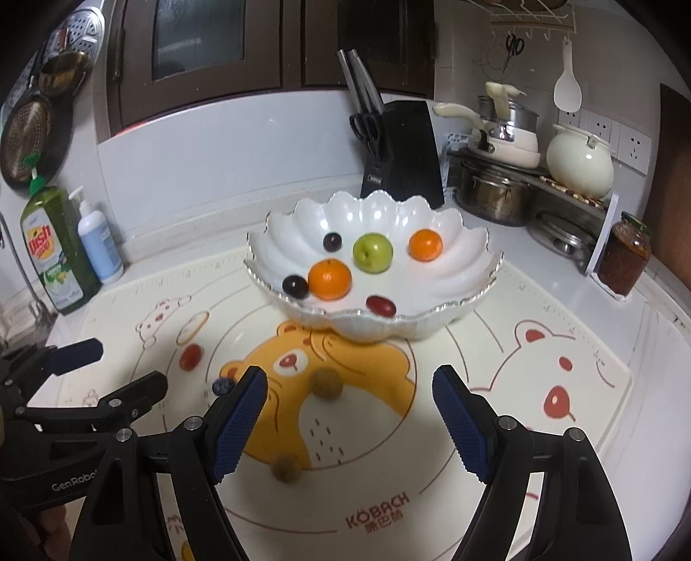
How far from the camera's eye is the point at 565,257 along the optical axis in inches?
15.95

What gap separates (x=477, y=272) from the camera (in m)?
0.28

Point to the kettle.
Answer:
[579,164]

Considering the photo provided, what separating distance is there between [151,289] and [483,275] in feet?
1.48

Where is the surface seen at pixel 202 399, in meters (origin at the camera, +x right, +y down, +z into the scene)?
(-0.130, 0.092, 0.198)

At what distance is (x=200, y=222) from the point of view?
0.43 meters

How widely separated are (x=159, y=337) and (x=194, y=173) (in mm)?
304

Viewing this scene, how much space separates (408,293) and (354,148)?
0.37 meters

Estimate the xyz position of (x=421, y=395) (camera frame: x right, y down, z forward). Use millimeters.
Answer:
(60, 83, 207)

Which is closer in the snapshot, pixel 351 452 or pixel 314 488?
pixel 314 488

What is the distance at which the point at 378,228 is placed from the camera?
38.9 cm

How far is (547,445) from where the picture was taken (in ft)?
0.19

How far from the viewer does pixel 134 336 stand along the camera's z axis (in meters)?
0.25

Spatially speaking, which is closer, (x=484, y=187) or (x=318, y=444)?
(x=318, y=444)

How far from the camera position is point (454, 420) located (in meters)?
0.09

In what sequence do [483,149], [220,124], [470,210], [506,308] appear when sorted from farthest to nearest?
1. [470,210]
2. [483,149]
3. [220,124]
4. [506,308]

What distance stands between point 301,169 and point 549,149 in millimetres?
516

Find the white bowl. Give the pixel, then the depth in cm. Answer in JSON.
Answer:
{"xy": [376, 216], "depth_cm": 39.1}

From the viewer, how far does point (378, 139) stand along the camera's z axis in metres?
0.40
